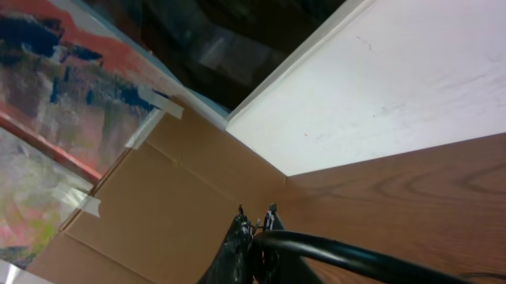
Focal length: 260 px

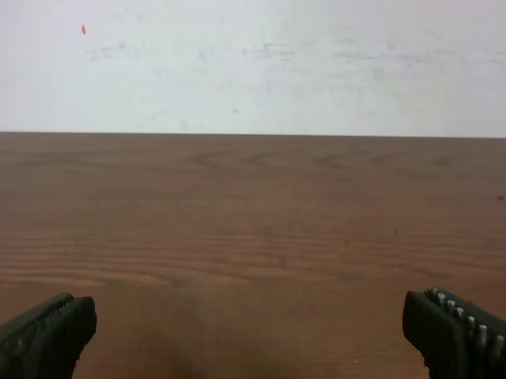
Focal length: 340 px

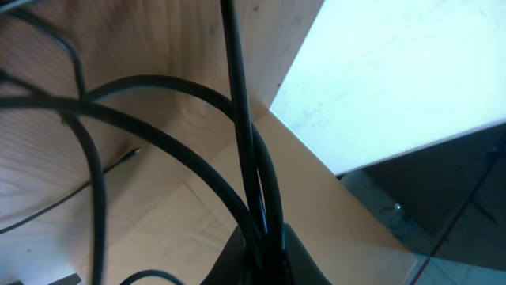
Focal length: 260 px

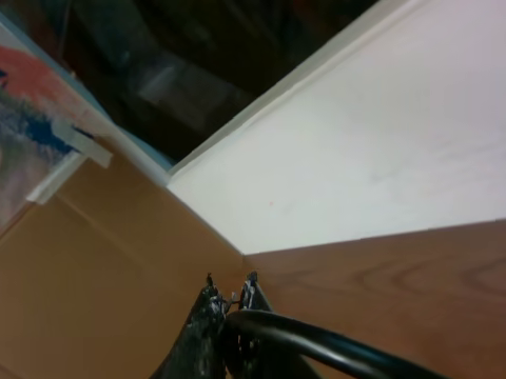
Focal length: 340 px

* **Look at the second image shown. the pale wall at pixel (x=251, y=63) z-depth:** 54.4 centimeters
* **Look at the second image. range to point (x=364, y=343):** 27.1 centimeters
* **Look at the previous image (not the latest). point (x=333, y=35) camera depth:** 52.8 centimeters
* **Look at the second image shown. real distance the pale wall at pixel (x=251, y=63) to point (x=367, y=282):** 38.0 centimeters
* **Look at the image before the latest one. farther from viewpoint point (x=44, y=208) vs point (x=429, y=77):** point (x=429, y=77)
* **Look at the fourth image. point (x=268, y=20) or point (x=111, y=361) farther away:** point (x=268, y=20)
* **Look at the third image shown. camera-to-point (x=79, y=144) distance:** 27.4 centimeters
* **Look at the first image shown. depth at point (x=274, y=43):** 74.3 centimeters
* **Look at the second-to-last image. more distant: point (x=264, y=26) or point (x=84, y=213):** point (x=84, y=213)
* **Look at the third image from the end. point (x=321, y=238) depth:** 38.2 centimeters
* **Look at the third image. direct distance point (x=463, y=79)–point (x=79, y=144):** 55.0 centimeters
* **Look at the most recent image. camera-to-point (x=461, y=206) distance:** 57.8 centimeters
